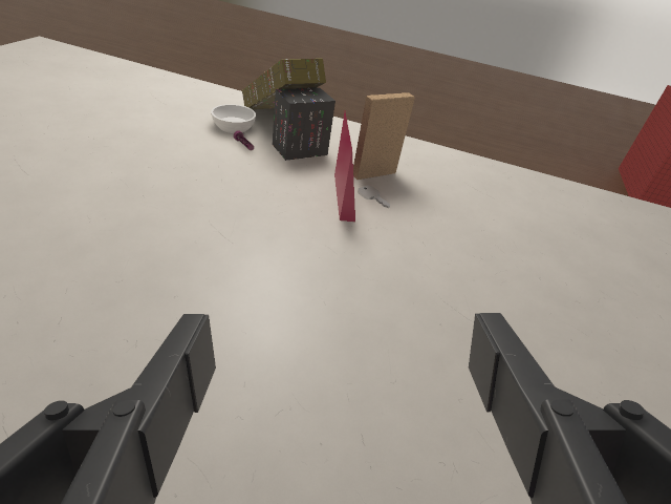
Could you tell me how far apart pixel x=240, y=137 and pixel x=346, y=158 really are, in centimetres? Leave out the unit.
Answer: 18.0
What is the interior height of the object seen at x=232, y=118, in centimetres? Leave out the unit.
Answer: 1.5
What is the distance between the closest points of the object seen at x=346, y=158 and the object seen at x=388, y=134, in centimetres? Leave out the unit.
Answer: 0.5
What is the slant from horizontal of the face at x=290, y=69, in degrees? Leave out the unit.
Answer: 57
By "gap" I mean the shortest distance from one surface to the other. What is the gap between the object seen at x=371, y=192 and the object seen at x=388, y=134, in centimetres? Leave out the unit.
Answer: 1.9
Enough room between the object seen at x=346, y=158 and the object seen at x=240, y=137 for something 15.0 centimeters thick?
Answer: no
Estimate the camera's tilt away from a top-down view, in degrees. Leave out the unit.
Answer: 52
